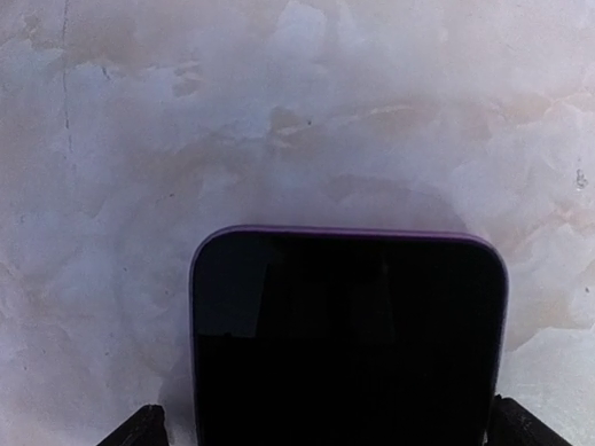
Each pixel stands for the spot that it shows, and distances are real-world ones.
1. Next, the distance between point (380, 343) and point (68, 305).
Roughly 8.5cm
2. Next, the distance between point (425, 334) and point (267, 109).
Roughly 6.4cm
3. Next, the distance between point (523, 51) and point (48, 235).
Roughly 14.0cm
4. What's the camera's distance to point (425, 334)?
Roughly 8.4cm
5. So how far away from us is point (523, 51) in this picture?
Roughly 9.0cm
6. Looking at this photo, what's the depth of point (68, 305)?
Roughly 10.1cm
